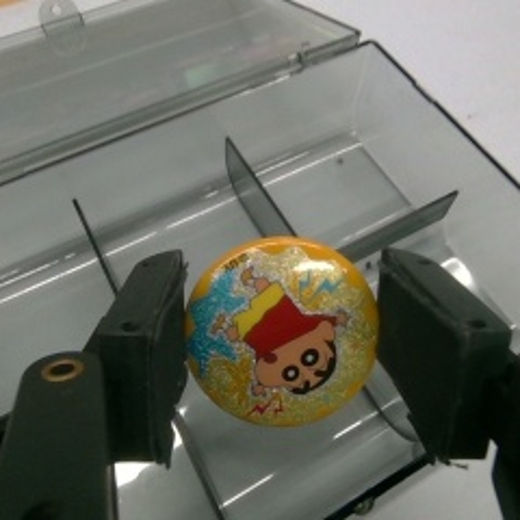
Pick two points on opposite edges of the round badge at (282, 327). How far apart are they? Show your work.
True span ≈ 3.7 cm
Endpoints: (282, 237), (282, 425)
Span in the image = 425 − 237 = 188 px
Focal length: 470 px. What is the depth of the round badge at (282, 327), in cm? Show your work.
Depth = focal length × true span / span in the image = 470 × 3.7 / 188 = 9.2 cm
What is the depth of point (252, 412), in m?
0.092
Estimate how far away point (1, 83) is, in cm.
21.7
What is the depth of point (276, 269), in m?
0.094
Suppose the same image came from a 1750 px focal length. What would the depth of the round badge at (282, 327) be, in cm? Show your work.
Depth = focal length × true span / span in the image = 1750 × 3.7 / 188 = 34.4 cm
